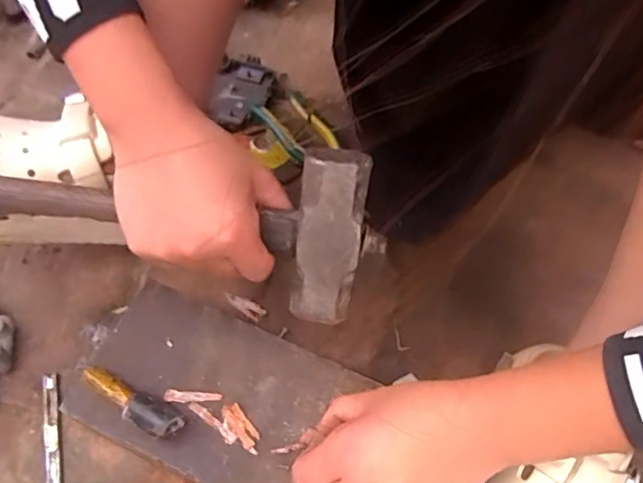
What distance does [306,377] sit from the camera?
0.416 m

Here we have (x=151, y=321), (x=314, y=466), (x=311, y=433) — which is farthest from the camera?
(x=151, y=321)

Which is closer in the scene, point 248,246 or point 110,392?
point 248,246

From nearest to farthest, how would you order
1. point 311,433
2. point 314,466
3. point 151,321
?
point 314,466 → point 311,433 → point 151,321

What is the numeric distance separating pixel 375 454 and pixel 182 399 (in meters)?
0.158

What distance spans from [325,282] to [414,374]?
16.9 cm

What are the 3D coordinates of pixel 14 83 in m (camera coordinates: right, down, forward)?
(-0.329, -0.165, 0.639)

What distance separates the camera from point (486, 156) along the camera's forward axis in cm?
39.2

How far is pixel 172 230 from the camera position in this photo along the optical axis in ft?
1.127

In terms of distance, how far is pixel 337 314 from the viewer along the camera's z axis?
37.6 cm

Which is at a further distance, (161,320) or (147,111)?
(161,320)

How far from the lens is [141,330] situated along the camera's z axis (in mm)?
428

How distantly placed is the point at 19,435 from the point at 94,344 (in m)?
0.092

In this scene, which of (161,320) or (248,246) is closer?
(248,246)

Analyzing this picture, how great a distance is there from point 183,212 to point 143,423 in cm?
14.5

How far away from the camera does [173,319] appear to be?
0.436m

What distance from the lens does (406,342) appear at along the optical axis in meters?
0.502

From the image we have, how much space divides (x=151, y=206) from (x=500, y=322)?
32.7cm

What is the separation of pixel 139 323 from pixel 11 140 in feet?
0.553

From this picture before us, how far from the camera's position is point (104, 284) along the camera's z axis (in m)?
0.515

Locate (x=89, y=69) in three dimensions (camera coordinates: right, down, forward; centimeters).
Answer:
(-13.1, -9.4, 33.6)

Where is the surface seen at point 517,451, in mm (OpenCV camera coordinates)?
(105, 114, 297)

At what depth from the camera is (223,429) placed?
39.0 centimetres
